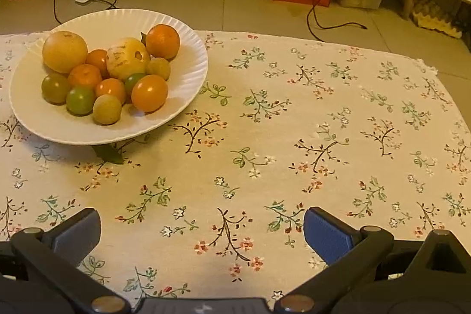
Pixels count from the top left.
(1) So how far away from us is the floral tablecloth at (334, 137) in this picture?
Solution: 0.309 metres
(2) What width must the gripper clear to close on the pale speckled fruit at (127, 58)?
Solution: 0.045 metres
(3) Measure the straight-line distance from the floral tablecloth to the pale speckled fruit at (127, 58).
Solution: 0.225 metres
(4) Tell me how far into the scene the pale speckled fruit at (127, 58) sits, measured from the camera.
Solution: 0.312 metres
